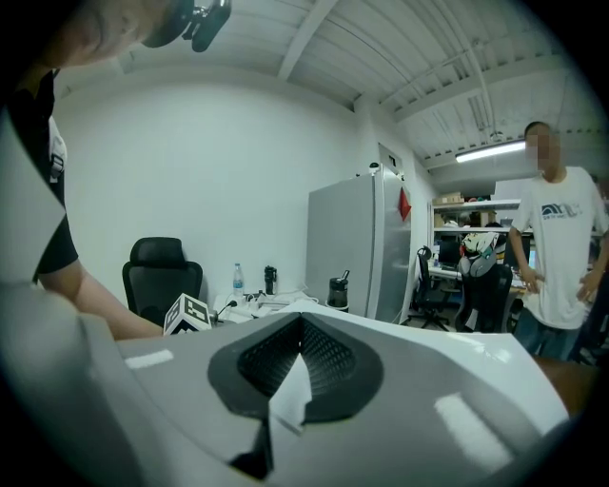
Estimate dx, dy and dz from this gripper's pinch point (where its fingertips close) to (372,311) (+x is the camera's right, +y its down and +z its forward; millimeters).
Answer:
(330, 278, 491)

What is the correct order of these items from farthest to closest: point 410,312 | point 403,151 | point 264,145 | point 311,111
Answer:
point 410,312, point 403,151, point 311,111, point 264,145

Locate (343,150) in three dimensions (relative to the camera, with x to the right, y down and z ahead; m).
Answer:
(0.394, -0.907, 1.276)

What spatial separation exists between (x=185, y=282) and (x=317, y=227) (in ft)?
2.936

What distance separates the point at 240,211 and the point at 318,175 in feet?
2.322

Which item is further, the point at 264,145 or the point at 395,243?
the point at 264,145

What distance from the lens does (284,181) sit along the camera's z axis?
103.8 centimetres

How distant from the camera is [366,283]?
0.637 metres

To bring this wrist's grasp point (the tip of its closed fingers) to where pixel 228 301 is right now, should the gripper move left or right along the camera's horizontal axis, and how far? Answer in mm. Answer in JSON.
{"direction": "left", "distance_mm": 463}

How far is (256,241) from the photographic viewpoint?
3.184 feet

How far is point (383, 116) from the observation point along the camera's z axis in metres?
1.276

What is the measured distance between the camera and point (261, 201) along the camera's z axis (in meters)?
0.971

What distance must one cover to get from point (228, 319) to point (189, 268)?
0.404 metres

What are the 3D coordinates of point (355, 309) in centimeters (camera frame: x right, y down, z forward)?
(26.6, 35.3, 67.6)

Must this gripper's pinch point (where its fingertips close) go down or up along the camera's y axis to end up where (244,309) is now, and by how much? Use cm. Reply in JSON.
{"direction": "down", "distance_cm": 30.3}

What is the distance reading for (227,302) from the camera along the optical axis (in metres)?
0.780

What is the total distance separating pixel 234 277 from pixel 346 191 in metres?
0.884

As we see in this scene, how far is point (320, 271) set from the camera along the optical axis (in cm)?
91.0

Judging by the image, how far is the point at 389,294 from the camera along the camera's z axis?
2.180 feet

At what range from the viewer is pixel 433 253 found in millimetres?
2097

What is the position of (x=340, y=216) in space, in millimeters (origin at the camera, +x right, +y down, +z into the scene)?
(203, -138, 781)

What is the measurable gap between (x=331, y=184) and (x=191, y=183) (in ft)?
3.582

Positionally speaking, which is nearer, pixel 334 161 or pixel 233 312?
pixel 233 312

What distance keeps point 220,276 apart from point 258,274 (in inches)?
10.29

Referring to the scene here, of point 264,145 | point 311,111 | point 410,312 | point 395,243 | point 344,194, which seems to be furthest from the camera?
point 410,312

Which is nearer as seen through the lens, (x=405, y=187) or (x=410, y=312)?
(x=405, y=187)

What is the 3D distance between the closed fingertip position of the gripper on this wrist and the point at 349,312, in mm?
724
